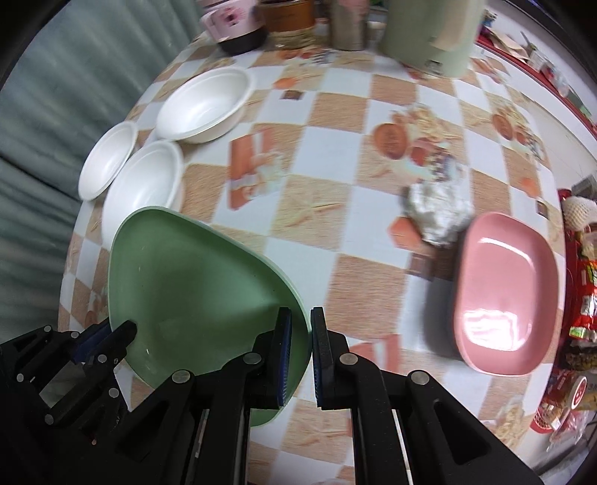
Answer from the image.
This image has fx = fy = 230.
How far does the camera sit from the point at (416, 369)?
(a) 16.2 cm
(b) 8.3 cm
(a)
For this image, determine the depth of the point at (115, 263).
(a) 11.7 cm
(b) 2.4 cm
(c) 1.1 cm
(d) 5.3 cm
(a)
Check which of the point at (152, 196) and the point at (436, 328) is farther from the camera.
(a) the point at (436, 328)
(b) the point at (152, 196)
(b)
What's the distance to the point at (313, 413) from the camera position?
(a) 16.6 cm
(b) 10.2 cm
(a)
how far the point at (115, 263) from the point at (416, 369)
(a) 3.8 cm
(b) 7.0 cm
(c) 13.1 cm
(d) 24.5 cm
(d)
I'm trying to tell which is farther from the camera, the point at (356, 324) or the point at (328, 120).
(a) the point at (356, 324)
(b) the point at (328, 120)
(b)
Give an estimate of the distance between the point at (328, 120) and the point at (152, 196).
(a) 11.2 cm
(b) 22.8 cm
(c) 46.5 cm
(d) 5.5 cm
(b)
